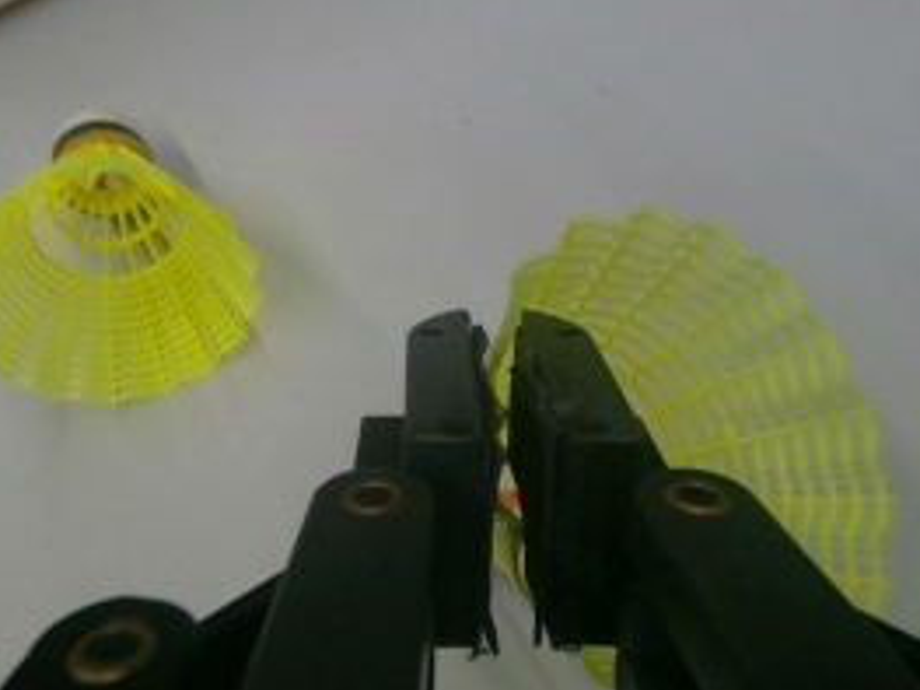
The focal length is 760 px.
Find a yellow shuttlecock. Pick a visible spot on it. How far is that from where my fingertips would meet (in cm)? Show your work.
Where the fingertips would meet: at (489, 369), depth ≈ 11.2 cm
Yellow shuttlecock: at (103, 295), depth ≈ 19.4 cm
Ahead = object depth - fingertip depth = 19.4 - 11.2 = 8.2 cm
Right of the fingertips ≈ -9.2 cm
Down from the fingertips ≈ -1.4 cm
Distance = sqrt(ahead^2 + right^2 + down^2) = sqrt(8.2^2 + (-9.2)^2 + (-1.4)^2) = 12.4 cm
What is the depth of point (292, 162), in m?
0.219
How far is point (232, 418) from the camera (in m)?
0.187
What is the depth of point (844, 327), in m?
0.168
